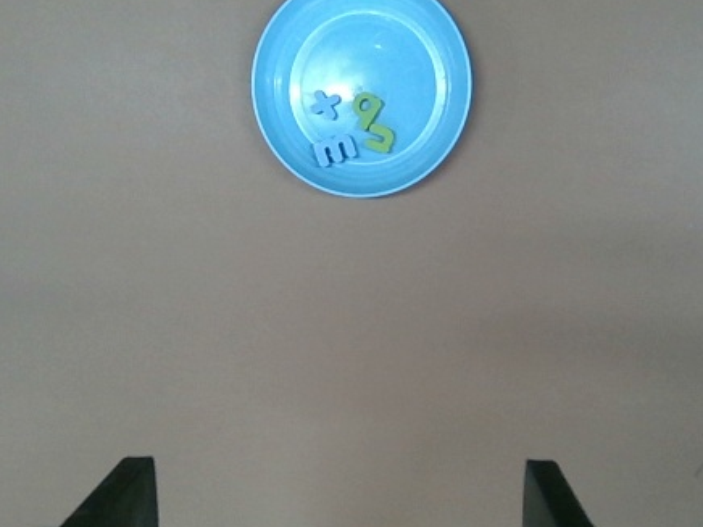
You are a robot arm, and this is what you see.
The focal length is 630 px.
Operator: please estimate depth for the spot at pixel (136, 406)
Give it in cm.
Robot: 66.9 cm
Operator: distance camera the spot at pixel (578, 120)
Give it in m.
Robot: 0.567 m
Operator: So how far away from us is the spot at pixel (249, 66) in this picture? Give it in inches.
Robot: 23.3 in
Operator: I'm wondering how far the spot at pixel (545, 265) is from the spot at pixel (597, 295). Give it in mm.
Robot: 59 mm
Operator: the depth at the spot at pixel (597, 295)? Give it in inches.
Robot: 23.4 in
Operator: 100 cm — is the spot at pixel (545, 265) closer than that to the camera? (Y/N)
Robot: Y
